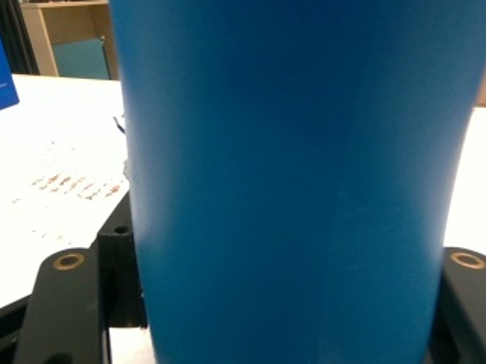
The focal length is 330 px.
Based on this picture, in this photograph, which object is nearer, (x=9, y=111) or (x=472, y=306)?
(x=472, y=306)

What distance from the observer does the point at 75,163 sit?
271 mm

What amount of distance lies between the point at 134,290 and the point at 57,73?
2.927 metres

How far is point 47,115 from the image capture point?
14.90 inches

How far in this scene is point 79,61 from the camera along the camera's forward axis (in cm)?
260.4

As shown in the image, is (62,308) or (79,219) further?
(79,219)

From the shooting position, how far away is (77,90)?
1.568 feet

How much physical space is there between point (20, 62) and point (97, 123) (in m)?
1.245

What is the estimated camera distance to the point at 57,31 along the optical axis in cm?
245.1

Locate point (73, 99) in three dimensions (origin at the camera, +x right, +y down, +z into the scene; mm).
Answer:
(-233, -114, 436)

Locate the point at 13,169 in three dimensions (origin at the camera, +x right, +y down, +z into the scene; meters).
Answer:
(-0.192, -0.011, 0.260)

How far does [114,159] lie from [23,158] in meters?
0.086

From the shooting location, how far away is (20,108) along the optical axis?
403 mm

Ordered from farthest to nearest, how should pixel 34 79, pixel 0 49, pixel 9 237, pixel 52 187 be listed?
pixel 34 79 > pixel 0 49 > pixel 52 187 > pixel 9 237

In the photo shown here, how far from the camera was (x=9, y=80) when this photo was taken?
403 millimetres

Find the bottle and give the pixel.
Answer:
[299,182]

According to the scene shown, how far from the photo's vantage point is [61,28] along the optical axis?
8.151ft
